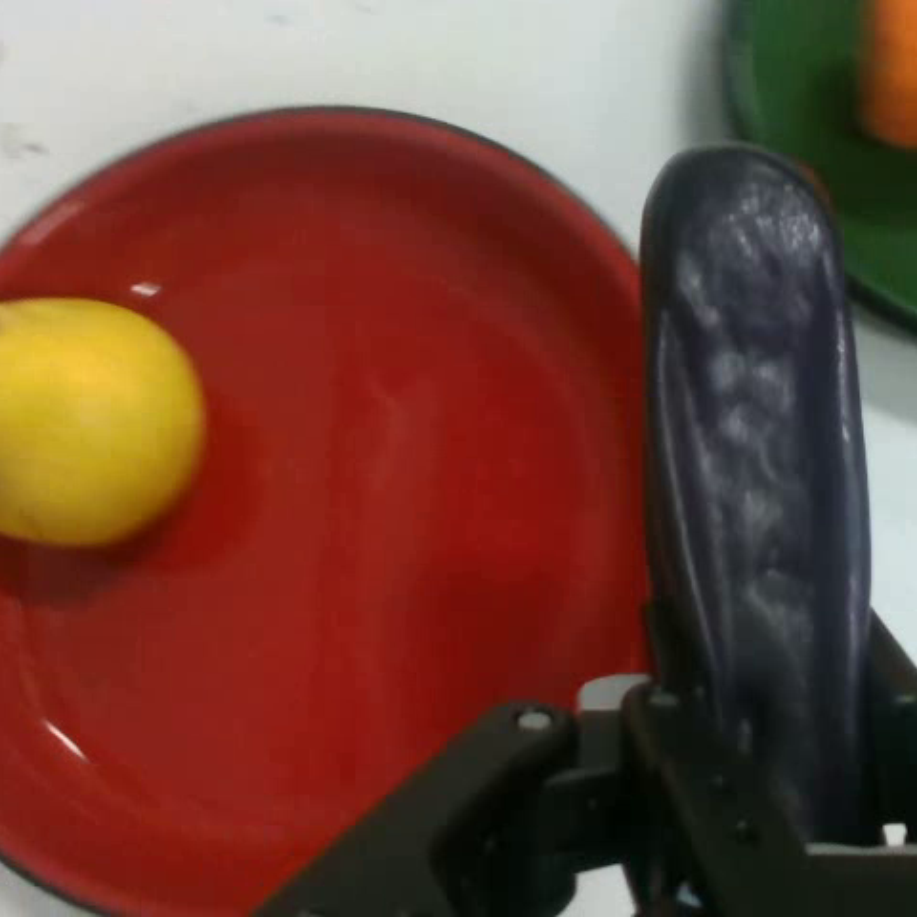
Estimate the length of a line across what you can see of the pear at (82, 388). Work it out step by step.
Actual span ~ 6.8 cm
Edges: (82, 298), (82, 547)
Span in the image = 547 - 298 = 249 px
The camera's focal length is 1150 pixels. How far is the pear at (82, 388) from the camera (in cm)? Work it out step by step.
Depth = focal length * actual span / span in the image = 1150 * 6.8 / 249 = 31.4 cm
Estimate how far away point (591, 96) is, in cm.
38.4
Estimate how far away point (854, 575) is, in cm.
15.9
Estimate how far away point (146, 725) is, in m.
0.337
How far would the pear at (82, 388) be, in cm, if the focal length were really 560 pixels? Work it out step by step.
Depth = focal length * actual span / span in the image = 560 * 6.8 / 249 = 15.3 cm
